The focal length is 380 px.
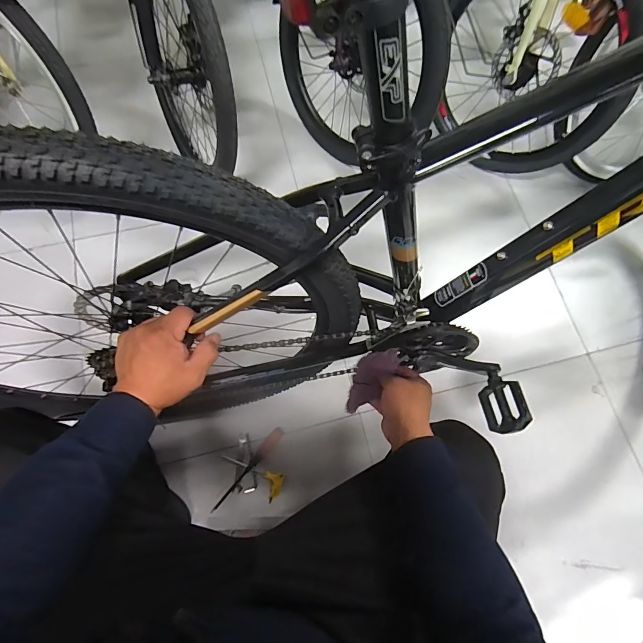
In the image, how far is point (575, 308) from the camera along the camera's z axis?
97.8cm

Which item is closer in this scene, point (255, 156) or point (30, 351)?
point (30, 351)

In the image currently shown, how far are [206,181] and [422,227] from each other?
95.7 centimetres

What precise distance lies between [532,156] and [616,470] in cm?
79.0

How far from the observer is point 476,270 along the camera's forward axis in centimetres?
54.0

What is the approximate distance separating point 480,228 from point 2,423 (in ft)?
3.686

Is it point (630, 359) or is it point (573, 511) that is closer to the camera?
point (573, 511)

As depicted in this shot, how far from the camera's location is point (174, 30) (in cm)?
79.0

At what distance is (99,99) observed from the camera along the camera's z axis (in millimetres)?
1010

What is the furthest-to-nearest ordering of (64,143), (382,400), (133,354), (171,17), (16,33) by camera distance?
1. (171,17)
2. (16,33)
3. (382,400)
4. (133,354)
5. (64,143)

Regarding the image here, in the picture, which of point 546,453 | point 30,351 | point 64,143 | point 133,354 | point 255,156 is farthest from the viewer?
point 255,156

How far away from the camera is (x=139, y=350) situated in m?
0.404

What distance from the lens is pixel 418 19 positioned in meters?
0.735

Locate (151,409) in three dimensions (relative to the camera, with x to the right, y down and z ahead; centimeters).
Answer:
(-18.4, 9.6, 41.0)

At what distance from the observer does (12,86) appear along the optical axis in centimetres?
82.8

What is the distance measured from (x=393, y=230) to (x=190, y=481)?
0.701 meters

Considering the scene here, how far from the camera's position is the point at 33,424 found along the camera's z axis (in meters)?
0.467

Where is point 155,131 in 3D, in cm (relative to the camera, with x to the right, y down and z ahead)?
(-48.5, -55.4, 110.4)

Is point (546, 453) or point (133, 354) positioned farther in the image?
point (546, 453)

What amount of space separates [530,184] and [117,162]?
111.1 centimetres

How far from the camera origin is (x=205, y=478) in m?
0.821

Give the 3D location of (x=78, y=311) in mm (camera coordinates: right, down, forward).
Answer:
(-358, -14, 556)

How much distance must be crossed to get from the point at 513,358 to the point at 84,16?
1683 millimetres
